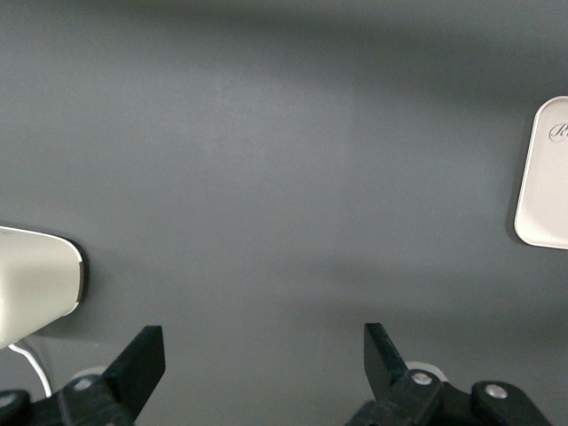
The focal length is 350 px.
| camera-to-point at <103, 153> distance | 55.2 cm |
| the tray at <543, 177> depth estimate | 51.6 cm |
| the point at <453, 355> camera distance | 55.7 cm |
